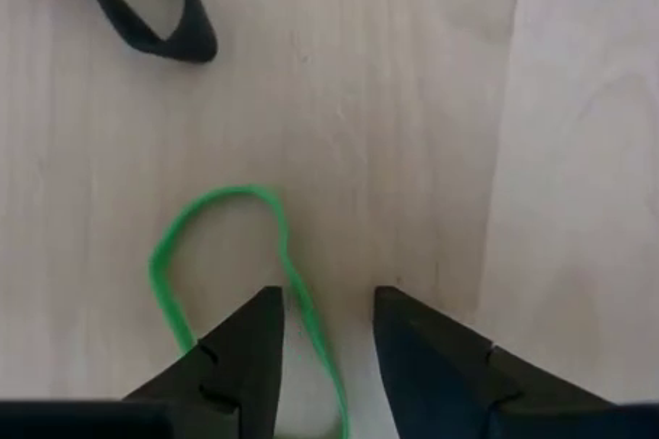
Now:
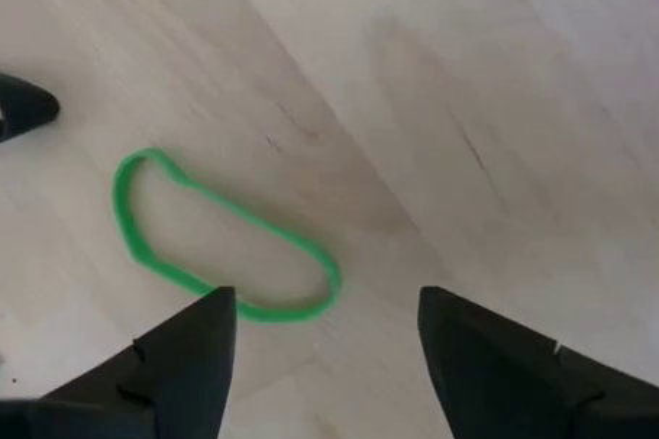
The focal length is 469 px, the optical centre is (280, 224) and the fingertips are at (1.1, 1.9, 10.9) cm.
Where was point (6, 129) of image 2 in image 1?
[157, 47]
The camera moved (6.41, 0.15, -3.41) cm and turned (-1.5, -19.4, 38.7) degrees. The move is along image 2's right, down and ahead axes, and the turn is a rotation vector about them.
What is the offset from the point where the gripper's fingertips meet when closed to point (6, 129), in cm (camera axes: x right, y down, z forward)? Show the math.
Match in image 1: (157, 47)
Lens distortion: small
Corrected for the turn = (157, 47) rotated by (1.5, 19.4, -38.7) degrees = (225, 105)
Parallax in x = 225 − 6 = 219 px
Pixels from centre = 225 − 280 = -55 px
Depth = (focal length × move right − pixels from centre × move ahead) / parallax = (469 × 6.41 − (-55) × (-3.41)) / 219 = (3006.29 − 187.55) / 219 = 2818.74 / 219 = 12.9 cm
Right of the camera = (x − centre x) × depth / focal length = (6 − 280) × 12.9 / 469 = -7.5 cm
Down from the camera = (y − centre y) × depth / focal length = (129 − 224) × 12.9 / 469 = -2.6 cm
From the fingertips = (right, down, depth) − fingertips = (-7.5, -2.6, 12.9) − (1.1, 1.9, 10.9) = (-8.6, -4.5, 2.0) cm
Between the fingers? no
